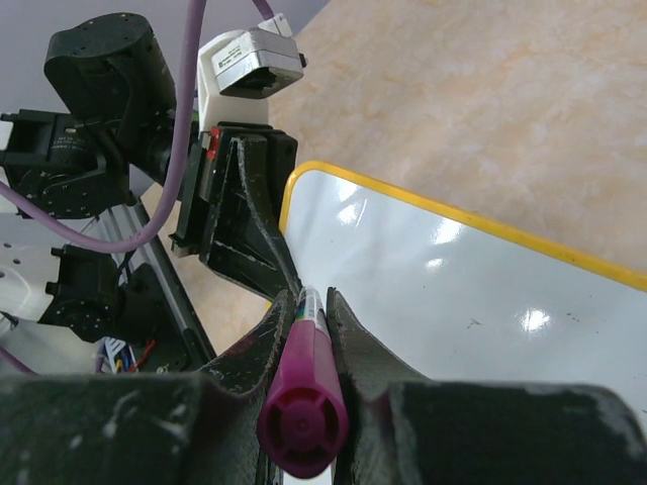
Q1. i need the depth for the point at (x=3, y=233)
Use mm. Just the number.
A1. 656

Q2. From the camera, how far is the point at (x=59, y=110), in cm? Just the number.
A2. 60.0

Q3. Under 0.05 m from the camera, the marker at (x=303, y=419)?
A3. no

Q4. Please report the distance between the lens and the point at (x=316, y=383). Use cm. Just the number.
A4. 7.1

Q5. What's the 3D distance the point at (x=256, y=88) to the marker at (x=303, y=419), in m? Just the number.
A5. 0.226

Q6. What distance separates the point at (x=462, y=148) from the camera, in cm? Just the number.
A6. 42.4

